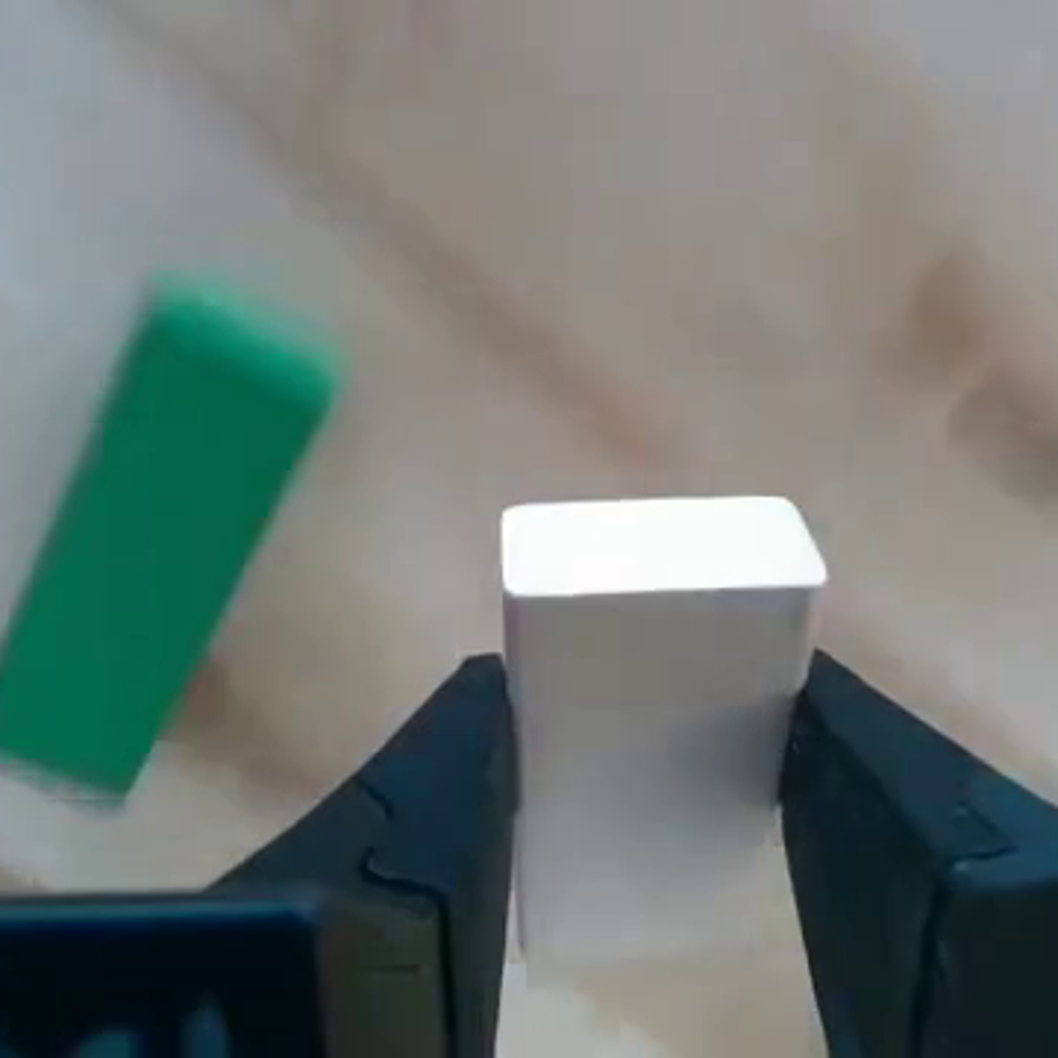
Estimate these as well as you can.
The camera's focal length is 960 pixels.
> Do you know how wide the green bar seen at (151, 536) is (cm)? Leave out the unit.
2.5
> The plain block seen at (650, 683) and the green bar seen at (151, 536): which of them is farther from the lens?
green bar
